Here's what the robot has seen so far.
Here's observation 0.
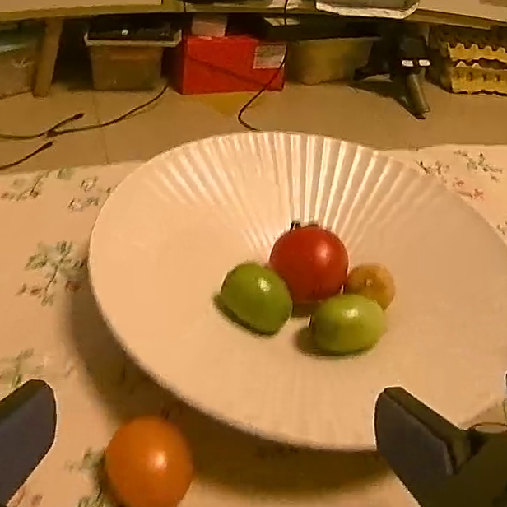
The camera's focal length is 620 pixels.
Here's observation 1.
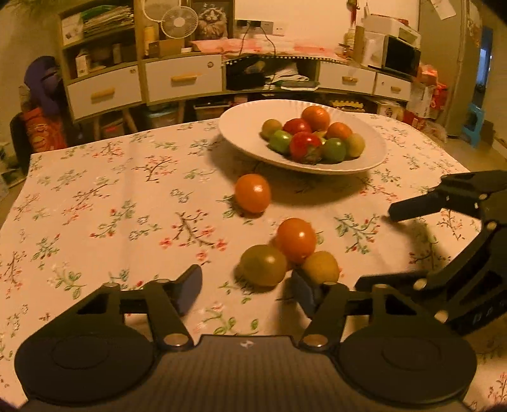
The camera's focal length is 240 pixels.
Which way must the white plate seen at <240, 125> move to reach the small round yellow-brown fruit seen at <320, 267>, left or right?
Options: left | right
right
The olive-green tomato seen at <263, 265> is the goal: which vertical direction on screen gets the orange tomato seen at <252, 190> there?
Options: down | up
down
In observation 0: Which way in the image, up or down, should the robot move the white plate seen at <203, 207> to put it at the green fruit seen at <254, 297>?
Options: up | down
down
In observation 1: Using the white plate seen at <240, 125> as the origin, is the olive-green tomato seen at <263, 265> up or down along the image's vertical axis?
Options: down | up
down
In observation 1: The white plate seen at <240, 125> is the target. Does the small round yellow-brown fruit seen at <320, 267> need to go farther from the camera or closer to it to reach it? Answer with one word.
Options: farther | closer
farther
